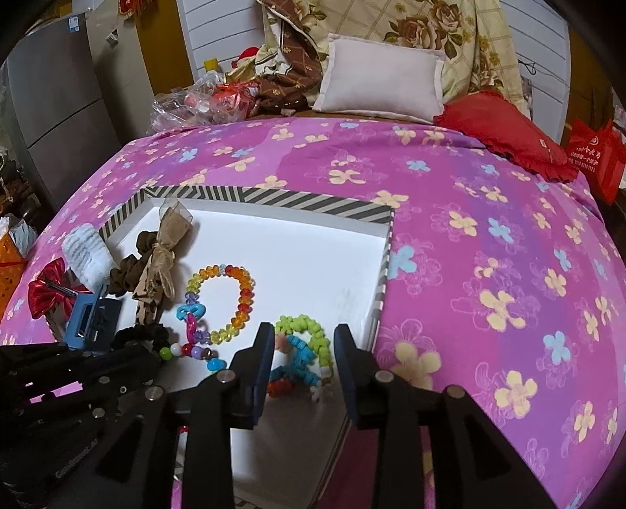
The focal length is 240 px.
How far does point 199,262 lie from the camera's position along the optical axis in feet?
0.693

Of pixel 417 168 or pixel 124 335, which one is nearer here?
pixel 124 335

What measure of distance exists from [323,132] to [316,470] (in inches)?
18.36

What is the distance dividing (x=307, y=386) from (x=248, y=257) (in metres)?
0.122

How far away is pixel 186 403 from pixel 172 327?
125 mm

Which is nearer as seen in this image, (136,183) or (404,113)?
(136,183)

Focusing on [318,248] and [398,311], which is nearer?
[398,311]

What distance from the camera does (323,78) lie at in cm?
66.1

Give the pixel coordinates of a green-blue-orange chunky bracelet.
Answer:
(304, 353)

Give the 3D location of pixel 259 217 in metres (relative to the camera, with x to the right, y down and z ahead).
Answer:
(-0.055, -0.038, 0.244)

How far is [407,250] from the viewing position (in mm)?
204

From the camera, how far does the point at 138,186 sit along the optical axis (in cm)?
38.1

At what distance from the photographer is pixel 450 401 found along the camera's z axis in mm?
59

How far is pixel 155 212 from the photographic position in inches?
11.21

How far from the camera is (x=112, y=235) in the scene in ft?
0.776

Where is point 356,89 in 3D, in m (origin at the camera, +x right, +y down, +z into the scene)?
(0.140, -0.506, 0.607)

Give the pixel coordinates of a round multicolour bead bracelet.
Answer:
(193,351)

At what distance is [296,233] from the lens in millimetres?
224

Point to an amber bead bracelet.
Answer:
(243, 292)

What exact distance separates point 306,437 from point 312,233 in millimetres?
167
